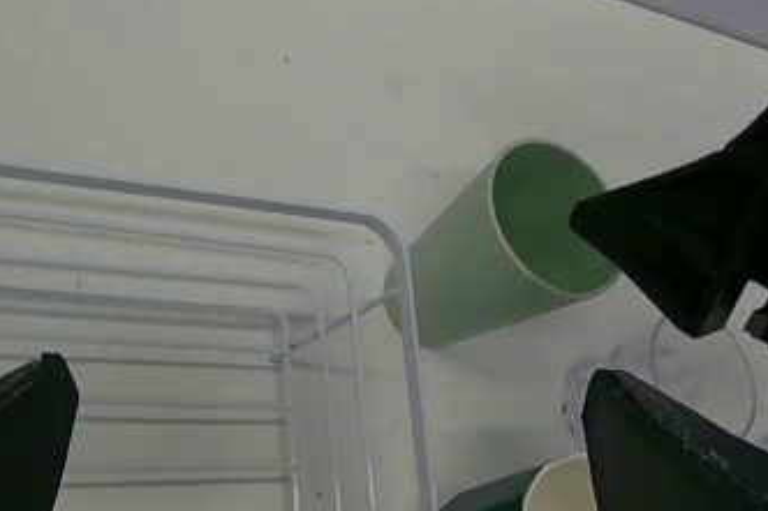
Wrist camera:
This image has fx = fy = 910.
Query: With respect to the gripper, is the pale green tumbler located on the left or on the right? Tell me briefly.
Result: Right for the pale green tumbler.
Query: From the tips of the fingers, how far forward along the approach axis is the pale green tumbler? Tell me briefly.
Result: It's 20.3cm.
